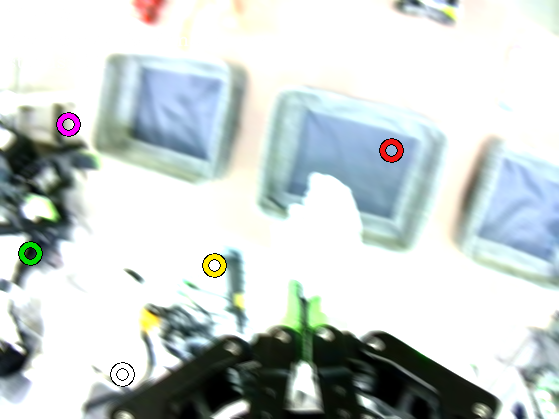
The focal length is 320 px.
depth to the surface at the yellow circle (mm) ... 852
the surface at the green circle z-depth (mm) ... 2010
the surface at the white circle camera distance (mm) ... 2211
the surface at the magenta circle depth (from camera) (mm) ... 1723
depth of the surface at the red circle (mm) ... 527
